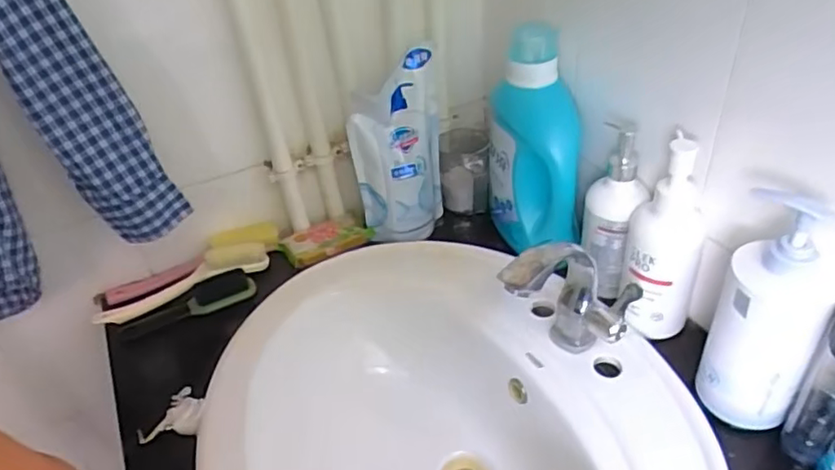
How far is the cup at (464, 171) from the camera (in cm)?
85.6
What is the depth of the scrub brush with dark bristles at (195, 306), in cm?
76.6
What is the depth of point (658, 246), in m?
0.57
